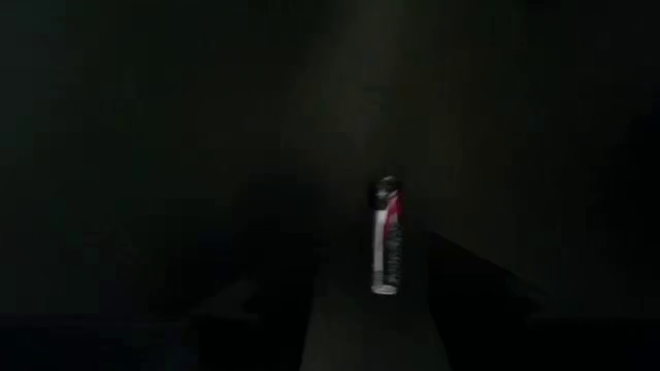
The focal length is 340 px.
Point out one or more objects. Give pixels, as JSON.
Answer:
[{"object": "pink band", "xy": [388, 248]}]

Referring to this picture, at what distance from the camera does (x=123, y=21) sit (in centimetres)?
12.2

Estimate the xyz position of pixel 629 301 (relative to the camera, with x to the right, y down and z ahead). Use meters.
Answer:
(0.133, 0.050, 0.148)

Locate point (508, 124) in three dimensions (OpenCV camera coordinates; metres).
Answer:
(0.077, -0.028, 0.145)

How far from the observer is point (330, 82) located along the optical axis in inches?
5.31

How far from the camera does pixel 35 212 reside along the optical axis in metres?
0.12

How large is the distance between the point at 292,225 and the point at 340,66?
6.7 cm

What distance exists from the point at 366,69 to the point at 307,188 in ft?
0.18

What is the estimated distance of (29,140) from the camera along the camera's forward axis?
117 mm

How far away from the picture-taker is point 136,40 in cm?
12.3

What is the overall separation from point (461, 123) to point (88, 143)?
14.6cm

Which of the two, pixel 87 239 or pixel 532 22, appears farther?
pixel 532 22

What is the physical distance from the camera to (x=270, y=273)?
7.4 cm

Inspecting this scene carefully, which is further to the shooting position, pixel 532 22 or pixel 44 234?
pixel 532 22

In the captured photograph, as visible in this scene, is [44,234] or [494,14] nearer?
[44,234]

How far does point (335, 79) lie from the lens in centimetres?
13.5

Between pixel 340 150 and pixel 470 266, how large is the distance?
0.239 ft

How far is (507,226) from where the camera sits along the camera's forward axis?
14.3 cm
